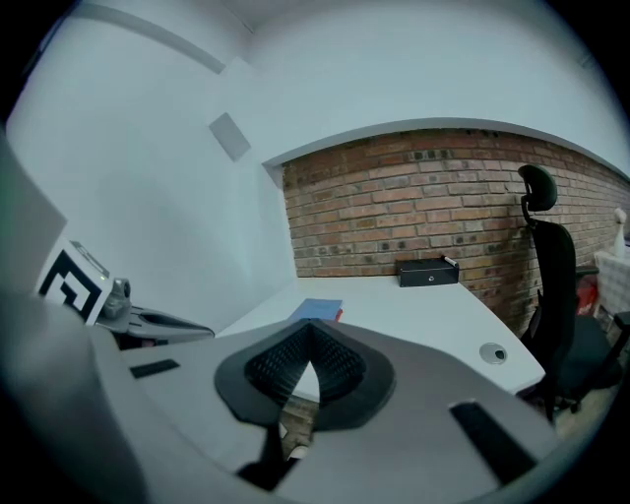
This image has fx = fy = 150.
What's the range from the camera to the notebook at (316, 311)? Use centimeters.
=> 46.6 centimeters.
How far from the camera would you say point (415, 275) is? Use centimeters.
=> 51.0 centimeters.
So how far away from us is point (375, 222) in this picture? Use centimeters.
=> 67.8 centimeters.
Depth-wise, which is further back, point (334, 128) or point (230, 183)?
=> Point (230, 183).
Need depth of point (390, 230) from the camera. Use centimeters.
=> 65.6 centimeters.
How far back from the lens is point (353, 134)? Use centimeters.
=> 54.7 centimeters.
